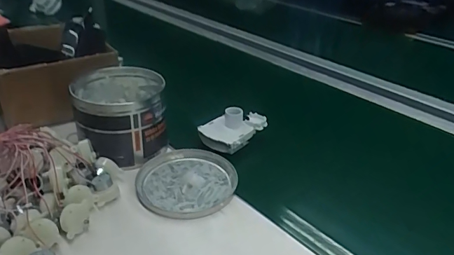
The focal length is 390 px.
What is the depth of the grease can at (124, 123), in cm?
58.1
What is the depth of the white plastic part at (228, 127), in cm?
61.6
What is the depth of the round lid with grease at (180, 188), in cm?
52.7
